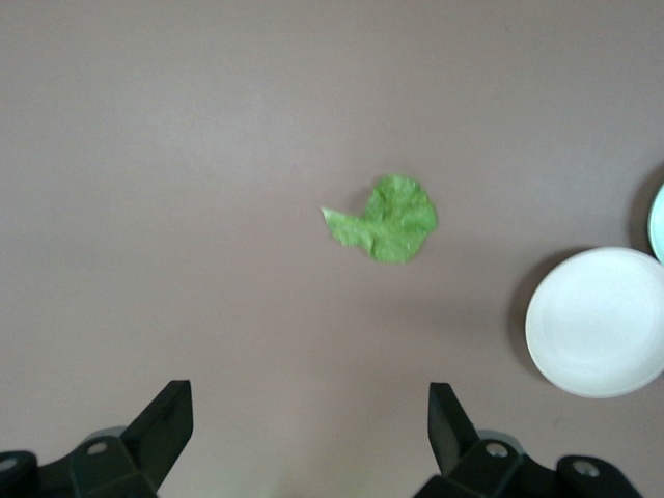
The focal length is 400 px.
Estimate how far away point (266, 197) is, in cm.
61.1
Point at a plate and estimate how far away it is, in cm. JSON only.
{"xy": [596, 310], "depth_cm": 59.6}
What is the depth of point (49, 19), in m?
0.59
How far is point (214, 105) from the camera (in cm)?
59.4
